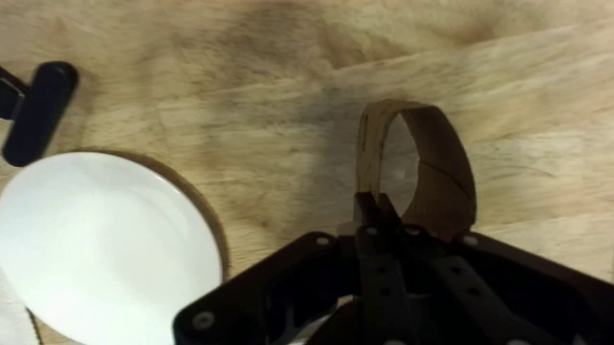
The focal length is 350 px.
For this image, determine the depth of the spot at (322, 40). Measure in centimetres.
22.0
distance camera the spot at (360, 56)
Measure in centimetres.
22.2
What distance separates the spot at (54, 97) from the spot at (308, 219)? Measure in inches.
7.4
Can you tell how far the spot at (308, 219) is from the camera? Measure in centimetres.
26.1
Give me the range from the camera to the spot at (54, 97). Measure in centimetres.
23.1
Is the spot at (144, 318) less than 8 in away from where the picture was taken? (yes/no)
No
